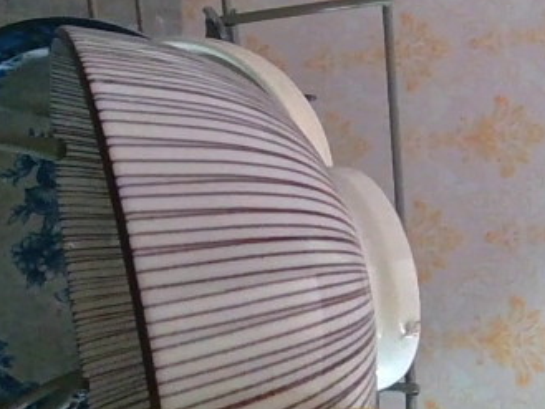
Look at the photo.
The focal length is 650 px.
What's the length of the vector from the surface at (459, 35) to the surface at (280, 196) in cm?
From the surface at (459, 35) to the surface at (280, 196) it is 42.4 centimeters.
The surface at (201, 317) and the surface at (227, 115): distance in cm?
As the crow flies, the surface at (201, 317) to the surface at (227, 115) is 3.4 centimeters.
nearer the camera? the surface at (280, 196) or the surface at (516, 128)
From the camera's viewpoint, the closer of the surface at (280, 196) and the surface at (516, 128) is the surface at (280, 196).
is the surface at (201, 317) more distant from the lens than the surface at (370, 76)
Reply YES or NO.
NO
